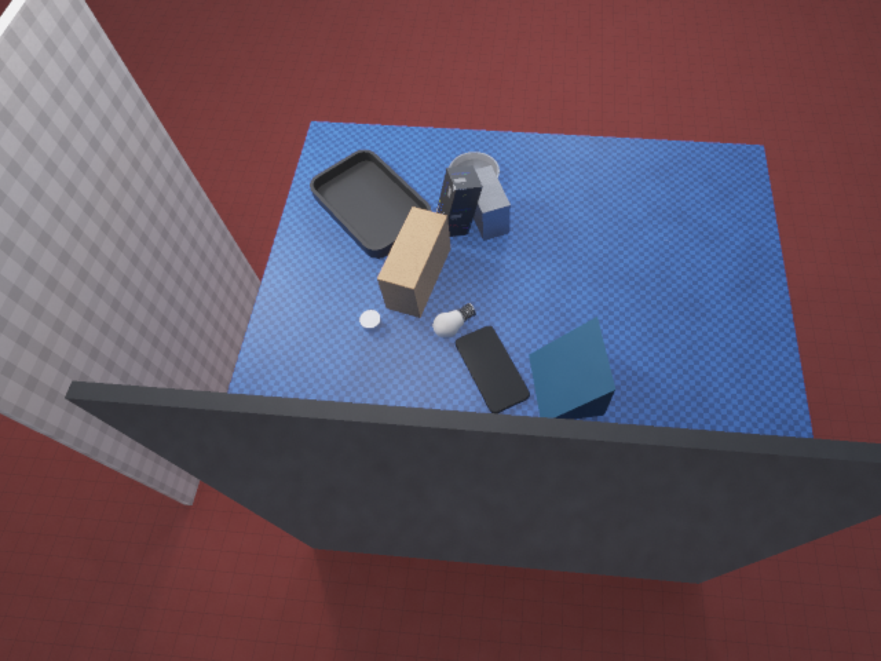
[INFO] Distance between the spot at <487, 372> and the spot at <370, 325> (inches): 8.3
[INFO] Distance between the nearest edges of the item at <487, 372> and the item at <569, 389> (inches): 0.4
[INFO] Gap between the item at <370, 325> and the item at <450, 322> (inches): 3.6
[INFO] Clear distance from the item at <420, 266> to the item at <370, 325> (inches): 0.8
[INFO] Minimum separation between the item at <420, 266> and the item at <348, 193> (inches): 0.4
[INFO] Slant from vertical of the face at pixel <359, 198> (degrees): 90
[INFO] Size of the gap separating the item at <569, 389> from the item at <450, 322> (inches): 4.3
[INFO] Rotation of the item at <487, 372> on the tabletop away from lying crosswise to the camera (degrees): 66
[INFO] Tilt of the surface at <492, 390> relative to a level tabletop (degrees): 0
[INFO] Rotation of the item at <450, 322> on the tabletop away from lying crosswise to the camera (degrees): 34
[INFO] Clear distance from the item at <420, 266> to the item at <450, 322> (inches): 1.2
